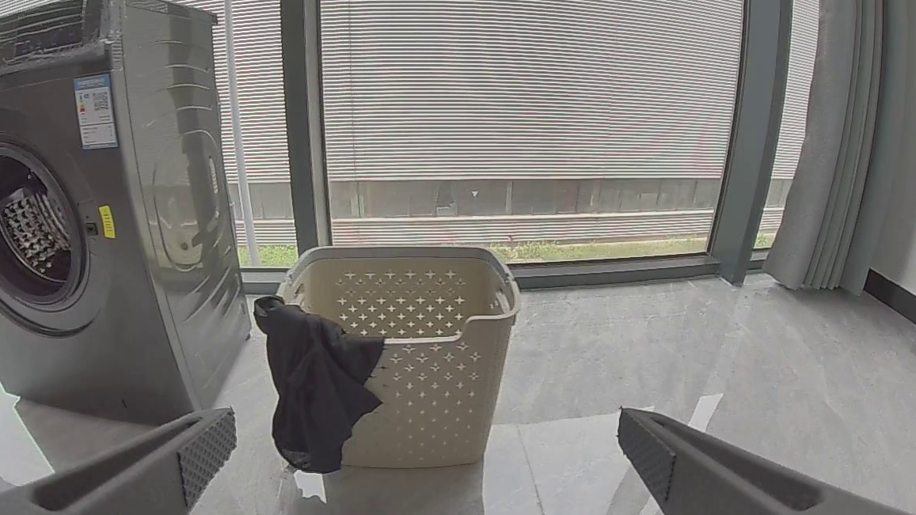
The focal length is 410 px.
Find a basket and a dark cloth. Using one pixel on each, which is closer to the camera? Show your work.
Basket: at (443, 305), depth ≈ 82.5 cm
Dark cloth: at (322, 365), depth ≈ 54.5 cm
Compare the depths: 54.5 < 82.5
Closer to the camera: dark cloth
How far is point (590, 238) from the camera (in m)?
1.346
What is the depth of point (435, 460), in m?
0.673
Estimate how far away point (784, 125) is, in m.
1.124
